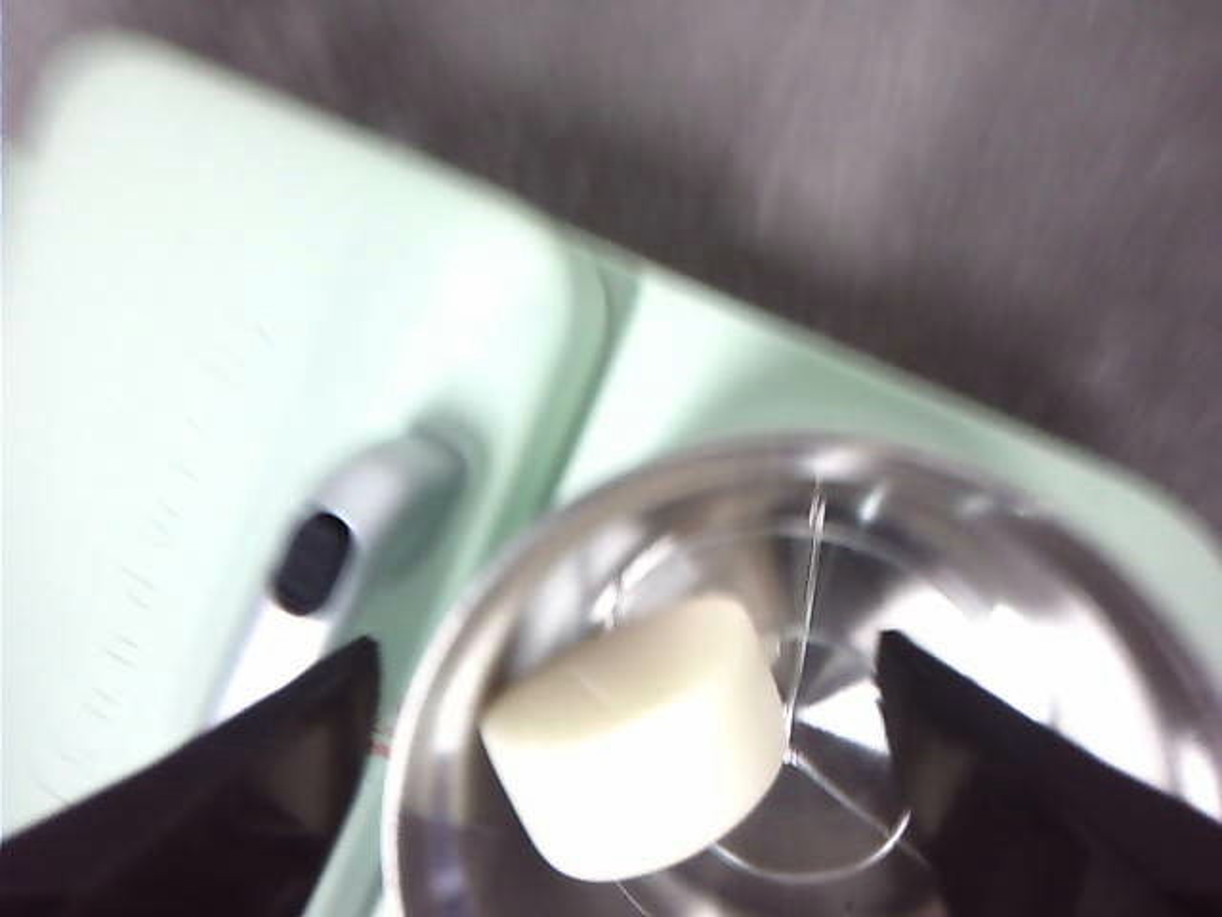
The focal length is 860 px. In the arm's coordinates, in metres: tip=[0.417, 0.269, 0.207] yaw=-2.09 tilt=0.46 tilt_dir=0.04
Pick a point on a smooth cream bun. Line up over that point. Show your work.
Smooth cream bun: at (642, 755)
Where the gripper would land: (697, 605)
Gap right in the picture: about -0.007 m
Gap up in the picture: about -0.025 m
Picture right, in the arm's axes = (cos(yaw), sin(yaw)) = (cos(-2.09), sin(-2.09)) = (-0.496, -0.868)
Picture up, in the arm's axes = (-sin(yaw), cos(yaw)) = (0.868, -0.496)
Move = gap right * picture right + gap up * picture up = -0.007 * (-0.496, -0.868) + (-0.025) * (0.868, -0.496) = (-0.018, 0.018) m
Goal = tip + move = (0.417, 0.269) + (-0.018, 0.018) = (0.399, 0.287) m
Length of the move = sqrt((-0.018)^2 + 0.018^2) = 0.025 m
Lined up already (within 0.02 m)? 0.025 >= 0.02, so no
